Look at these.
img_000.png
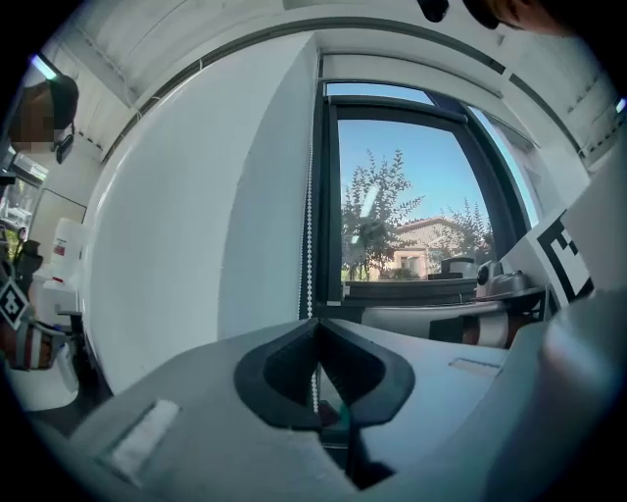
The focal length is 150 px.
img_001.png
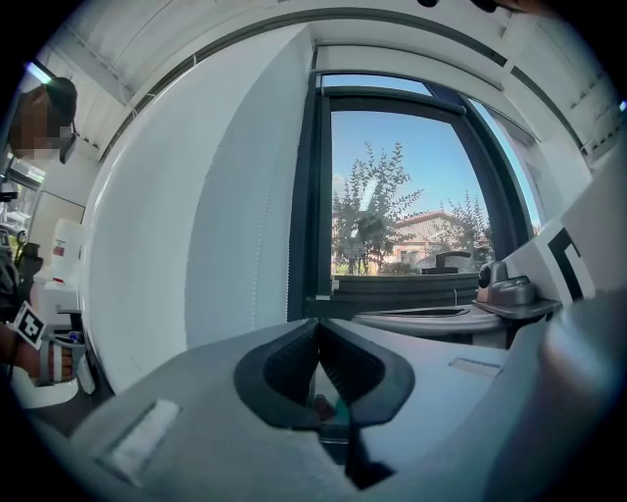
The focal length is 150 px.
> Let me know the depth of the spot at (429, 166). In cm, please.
40.3 cm
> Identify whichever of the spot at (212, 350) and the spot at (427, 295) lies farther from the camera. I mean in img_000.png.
the spot at (427, 295)
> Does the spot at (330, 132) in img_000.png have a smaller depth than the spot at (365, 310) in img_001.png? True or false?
false
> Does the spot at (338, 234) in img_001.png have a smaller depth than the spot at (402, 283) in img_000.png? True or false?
false
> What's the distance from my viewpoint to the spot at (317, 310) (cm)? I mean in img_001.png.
32.0 cm
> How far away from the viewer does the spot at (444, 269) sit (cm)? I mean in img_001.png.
31.2 cm
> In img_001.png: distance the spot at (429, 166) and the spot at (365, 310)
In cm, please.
52.5 cm
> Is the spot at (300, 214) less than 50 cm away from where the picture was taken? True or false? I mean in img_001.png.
true
